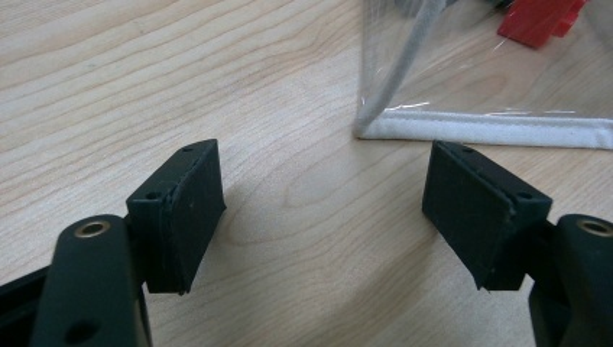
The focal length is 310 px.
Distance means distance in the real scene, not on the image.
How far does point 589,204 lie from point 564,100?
0.045 meters

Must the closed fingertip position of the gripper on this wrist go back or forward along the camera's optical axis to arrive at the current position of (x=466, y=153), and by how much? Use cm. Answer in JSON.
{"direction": "back", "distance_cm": 2.8}

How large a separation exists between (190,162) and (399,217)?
0.221 ft

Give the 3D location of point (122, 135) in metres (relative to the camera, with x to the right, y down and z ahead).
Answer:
(-0.068, -0.014, 0.114)

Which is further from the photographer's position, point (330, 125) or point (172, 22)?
point (172, 22)

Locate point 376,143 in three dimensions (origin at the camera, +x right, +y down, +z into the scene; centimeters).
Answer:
(2.6, -1.1, 11.6)

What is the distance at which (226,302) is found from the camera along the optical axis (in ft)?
0.301

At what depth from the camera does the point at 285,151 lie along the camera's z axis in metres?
0.113

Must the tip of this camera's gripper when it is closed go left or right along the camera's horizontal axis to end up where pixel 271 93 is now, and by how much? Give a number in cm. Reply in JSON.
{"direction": "left", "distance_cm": 1.9}

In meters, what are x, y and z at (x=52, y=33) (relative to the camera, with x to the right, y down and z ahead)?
(-0.110, -0.061, 0.135)

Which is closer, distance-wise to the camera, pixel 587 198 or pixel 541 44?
pixel 587 198

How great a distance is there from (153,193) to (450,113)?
4.05 inches

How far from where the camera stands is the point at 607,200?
0.108 metres

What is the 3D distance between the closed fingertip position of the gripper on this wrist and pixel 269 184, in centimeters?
1.9

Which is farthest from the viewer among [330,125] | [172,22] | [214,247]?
[172,22]

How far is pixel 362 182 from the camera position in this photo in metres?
0.109

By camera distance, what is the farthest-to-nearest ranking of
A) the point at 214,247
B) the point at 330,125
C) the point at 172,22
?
1. the point at 172,22
2. the point at 330,125
3. the point at 214,247

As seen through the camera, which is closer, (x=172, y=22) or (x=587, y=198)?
(x=587, y=198)

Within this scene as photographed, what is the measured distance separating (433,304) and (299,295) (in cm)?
4.0

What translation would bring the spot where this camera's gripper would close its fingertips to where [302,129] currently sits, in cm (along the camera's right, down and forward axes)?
(-0.6, -1.2, 1.0)

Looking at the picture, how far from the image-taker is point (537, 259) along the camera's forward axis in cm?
6.0

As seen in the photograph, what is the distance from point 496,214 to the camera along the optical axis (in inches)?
2.46

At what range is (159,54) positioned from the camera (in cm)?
13.1

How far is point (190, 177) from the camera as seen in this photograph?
0.072 meters

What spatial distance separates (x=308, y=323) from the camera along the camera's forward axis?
9.0 cm

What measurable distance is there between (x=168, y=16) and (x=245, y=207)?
0.326ft

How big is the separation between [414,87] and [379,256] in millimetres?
70
